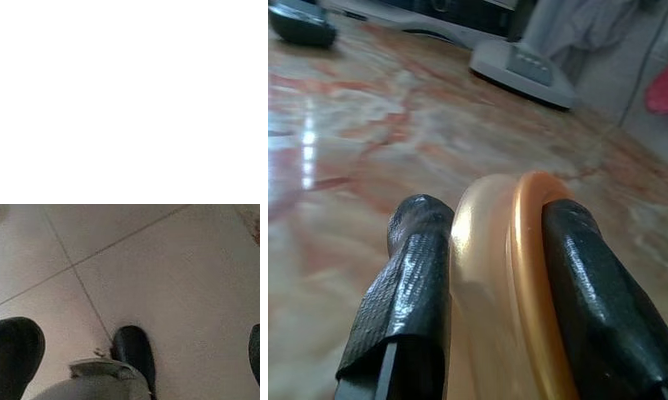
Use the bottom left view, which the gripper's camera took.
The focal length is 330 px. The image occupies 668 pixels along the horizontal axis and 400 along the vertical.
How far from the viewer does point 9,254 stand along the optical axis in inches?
24.74

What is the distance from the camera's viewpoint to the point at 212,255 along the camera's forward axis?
0.62 m

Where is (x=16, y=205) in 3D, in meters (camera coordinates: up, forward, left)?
(0.185, 0.630, 0.220)

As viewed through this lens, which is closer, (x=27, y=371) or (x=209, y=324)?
(x=27, y=371)

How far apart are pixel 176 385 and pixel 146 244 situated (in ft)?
0.87

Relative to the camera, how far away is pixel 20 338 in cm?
8.9

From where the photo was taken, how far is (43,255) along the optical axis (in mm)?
624

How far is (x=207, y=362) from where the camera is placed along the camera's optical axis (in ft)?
2.00

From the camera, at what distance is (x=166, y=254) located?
624 mm

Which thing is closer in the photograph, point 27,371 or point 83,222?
point 27,371

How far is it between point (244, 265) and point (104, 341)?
295mm

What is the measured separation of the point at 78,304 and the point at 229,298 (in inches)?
11.09

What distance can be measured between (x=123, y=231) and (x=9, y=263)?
0.23 metres

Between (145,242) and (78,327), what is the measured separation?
0.20 meters

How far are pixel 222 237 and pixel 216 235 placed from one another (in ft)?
0.04

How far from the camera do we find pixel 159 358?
2.015 ft

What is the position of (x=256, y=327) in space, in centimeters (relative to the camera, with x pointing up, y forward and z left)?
(-0.7, 9.9, -3.7)

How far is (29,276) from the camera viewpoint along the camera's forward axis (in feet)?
2.07

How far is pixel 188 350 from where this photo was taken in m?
0.61

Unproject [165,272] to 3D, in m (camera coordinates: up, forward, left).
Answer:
(0.055, 0.622, -0.066)
